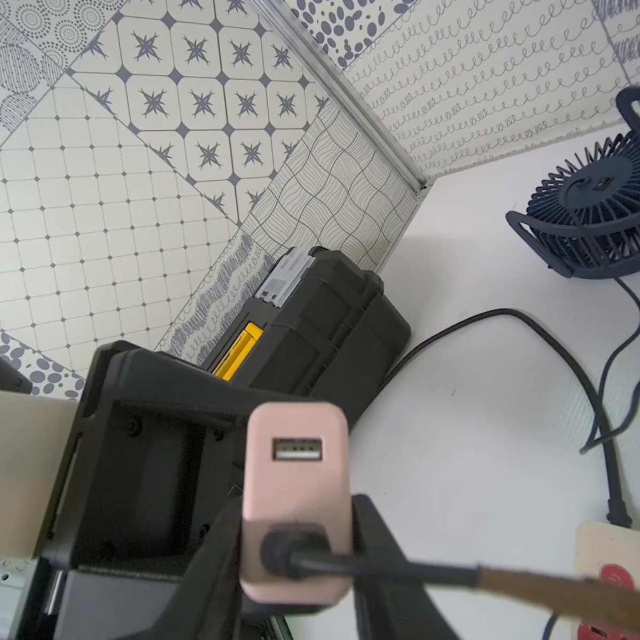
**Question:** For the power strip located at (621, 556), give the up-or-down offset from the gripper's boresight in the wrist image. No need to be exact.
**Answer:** down 15 centimeters

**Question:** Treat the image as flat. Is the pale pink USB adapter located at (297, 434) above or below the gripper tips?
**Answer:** above

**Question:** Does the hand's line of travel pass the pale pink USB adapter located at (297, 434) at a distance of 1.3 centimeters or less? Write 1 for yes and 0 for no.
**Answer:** 0

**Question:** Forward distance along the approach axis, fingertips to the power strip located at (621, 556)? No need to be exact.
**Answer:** 8 centimeters

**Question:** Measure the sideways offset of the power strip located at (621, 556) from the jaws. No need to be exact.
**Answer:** right 21 centimeters

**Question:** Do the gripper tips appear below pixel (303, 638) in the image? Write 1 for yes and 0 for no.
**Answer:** 0

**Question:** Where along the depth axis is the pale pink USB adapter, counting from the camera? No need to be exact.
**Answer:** 9 centimeters

